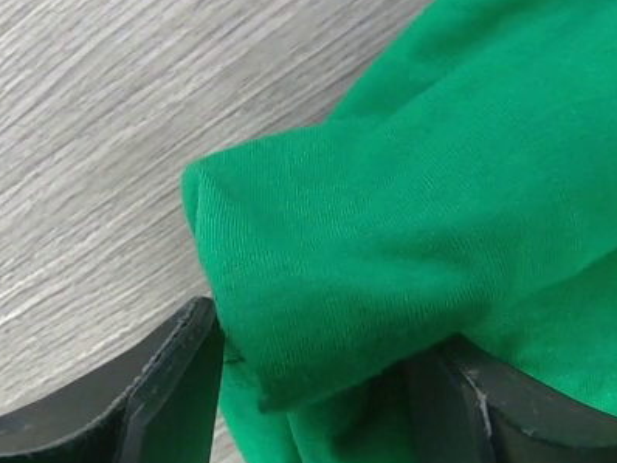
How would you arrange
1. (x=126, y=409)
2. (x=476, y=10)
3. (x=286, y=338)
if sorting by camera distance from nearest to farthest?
1. (x=126, y=409)
2. (x=286, y=338)
3. (x=476, y=10)

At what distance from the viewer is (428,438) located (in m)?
0.113

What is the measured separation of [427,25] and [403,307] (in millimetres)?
69

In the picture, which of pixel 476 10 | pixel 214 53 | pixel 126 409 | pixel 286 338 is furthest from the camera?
pixel 214 53

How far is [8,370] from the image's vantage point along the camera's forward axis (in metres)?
0.199

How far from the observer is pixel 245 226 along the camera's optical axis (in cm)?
13.1

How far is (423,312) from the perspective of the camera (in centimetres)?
11.8

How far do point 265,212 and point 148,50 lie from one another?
3.20 inches

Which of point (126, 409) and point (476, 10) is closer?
point (126, 409)

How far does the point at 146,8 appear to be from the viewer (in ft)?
0.599

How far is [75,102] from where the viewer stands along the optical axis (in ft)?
0.619

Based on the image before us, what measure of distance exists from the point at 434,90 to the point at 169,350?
0.081m

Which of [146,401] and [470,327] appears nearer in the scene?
[146,401]

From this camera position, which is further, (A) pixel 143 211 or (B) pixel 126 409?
(A) pixel 143 211

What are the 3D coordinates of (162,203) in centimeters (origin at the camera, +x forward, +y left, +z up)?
(18.6, 4.4, 0.8)

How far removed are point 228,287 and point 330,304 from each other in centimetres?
2.2

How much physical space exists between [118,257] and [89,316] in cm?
2.2

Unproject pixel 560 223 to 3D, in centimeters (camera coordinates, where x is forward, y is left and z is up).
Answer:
(11.9, -5.0, 0.2)

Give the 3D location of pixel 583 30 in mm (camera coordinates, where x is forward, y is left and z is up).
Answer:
(128, -58, 43)

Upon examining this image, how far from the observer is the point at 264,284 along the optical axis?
123 millimetres

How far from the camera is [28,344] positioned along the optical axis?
0.197 meters

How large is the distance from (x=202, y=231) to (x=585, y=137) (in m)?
0.081

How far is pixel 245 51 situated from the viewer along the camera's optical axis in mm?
178
